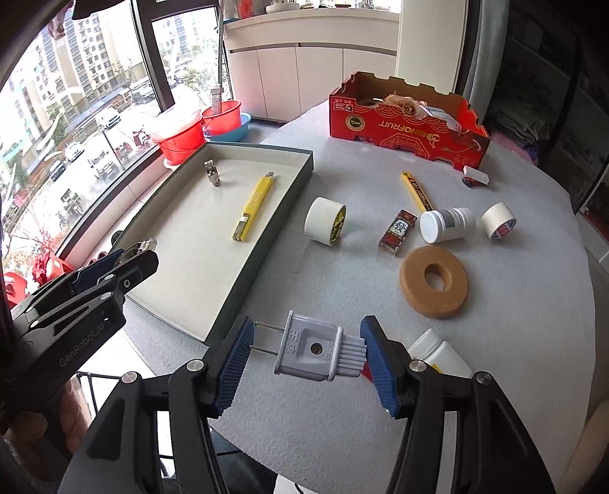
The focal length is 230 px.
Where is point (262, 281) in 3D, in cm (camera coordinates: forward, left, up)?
(25.1, 4.9, -2.3)

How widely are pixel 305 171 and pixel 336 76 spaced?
3.588 ft

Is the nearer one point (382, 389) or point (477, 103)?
point (382, 389)

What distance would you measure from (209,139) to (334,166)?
4.432 ft

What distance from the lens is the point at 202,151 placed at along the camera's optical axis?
358mm

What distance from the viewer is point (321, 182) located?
0.331 meters

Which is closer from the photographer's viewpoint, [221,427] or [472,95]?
[221,427]

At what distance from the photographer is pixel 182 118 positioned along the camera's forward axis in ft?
3.172

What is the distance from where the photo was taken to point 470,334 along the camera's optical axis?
20.1cm

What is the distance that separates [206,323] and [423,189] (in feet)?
1.141

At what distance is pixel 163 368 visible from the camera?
198 millimetres

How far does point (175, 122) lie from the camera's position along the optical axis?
950mm

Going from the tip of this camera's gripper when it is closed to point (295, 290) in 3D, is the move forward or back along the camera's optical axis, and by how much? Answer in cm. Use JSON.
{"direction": "forward", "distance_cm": 11.4}

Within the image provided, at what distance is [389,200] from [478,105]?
0.789m

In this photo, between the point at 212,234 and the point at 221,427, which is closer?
the point at 221,427

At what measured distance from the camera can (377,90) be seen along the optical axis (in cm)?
46.2

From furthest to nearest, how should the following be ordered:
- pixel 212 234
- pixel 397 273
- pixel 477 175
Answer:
1. pixel 477 175
2. pixel 212 234
3. pixel 397 273

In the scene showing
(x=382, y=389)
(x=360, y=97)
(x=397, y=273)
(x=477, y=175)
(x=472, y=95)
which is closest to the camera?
(x=382, y=389)

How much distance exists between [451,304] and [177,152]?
1.452 meters

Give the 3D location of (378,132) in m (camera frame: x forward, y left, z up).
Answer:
(0.359, -0.126, 0.227)

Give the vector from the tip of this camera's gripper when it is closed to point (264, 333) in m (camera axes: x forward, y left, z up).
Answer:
(0.091, 0.043, -0.036)

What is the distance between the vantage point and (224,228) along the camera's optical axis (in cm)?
28.7

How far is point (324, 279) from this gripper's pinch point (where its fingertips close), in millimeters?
121

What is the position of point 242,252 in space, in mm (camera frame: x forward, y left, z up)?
(267, 75, 9)

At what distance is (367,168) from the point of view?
13.69 inches

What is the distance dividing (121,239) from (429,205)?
1.427ft

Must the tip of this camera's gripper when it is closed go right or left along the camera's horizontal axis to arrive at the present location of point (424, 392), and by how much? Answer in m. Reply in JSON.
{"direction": "right", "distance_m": 0.036}
